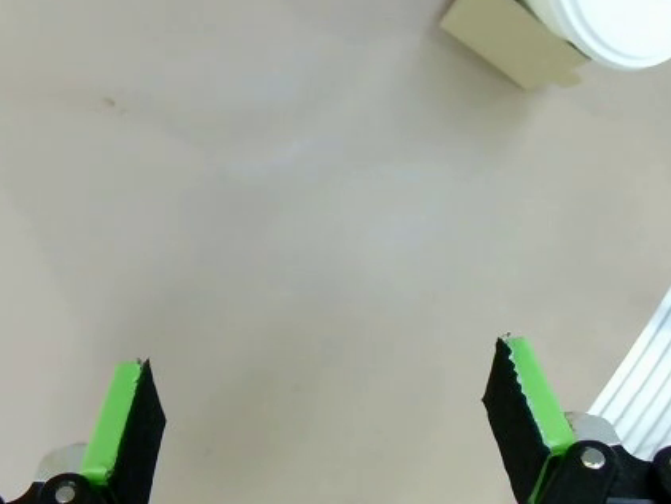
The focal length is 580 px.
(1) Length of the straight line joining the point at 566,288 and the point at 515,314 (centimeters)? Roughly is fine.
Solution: 5cm
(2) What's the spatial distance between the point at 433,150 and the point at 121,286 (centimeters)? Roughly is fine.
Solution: 23cm
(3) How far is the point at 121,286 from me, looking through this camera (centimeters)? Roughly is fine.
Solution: 37cm
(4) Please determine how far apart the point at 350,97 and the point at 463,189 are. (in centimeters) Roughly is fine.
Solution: 10cm
